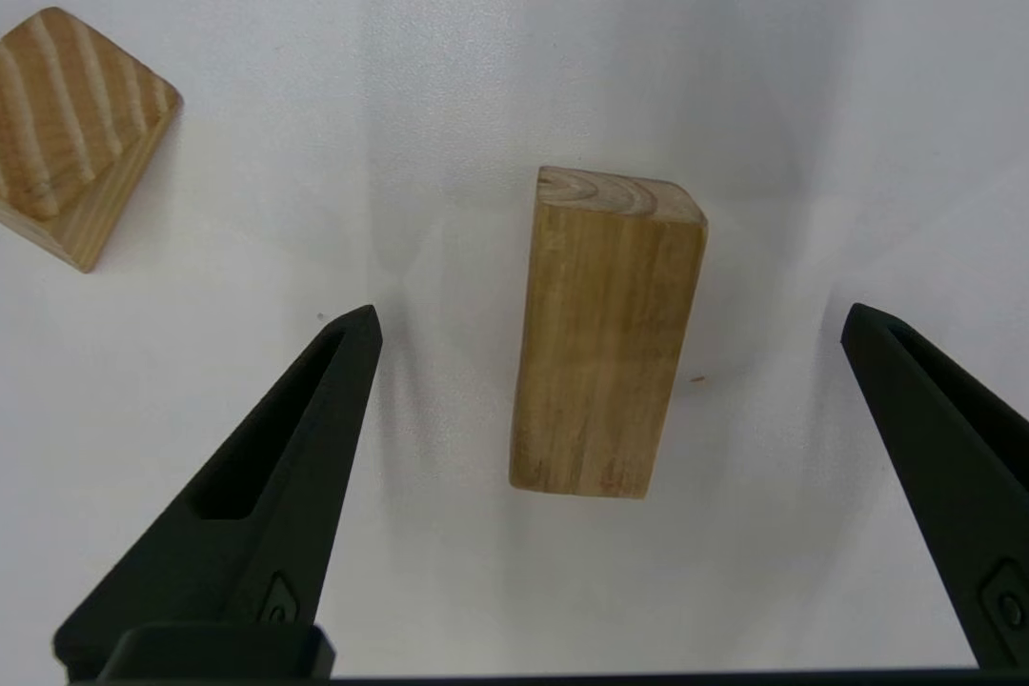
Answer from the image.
need width of the arched building block at (606, 334)
[cm] Use a full sentence. -> The arched building block at (606, 334) has a width of 2.9 cm.
What is the longest measurement of the arched building block at (606, 334), in cm? Use a full sentence. -> The real-world length of the arched building block at (606, 334) comes to approximately 6.5 cm.
If I'm looking through this camera, how far away is the arched building block at (606, 334), in cm? Use a full sentence. -> Seen from the camera, the arched building block at (606, 334) lies at a depth of 11.0 cm.
